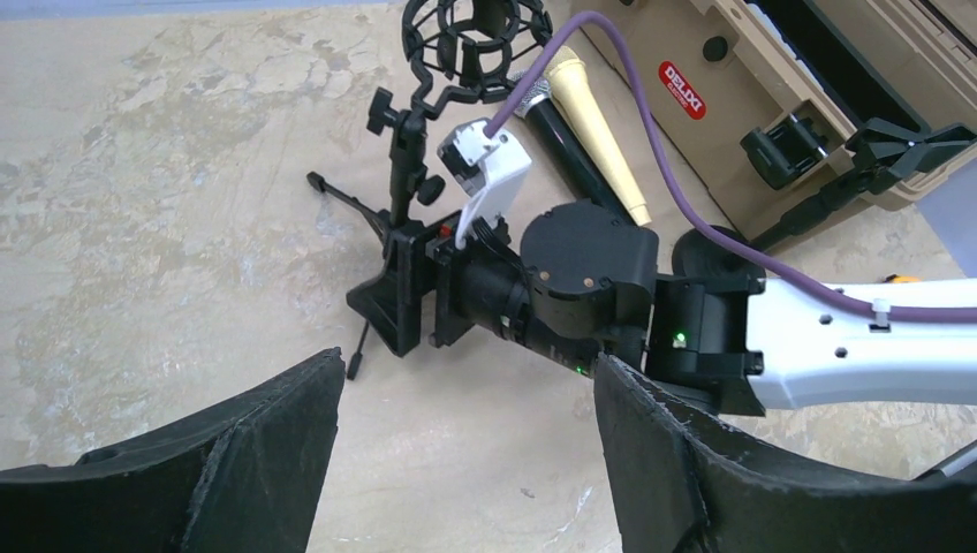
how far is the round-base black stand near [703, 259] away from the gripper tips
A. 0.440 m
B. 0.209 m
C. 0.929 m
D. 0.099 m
A.
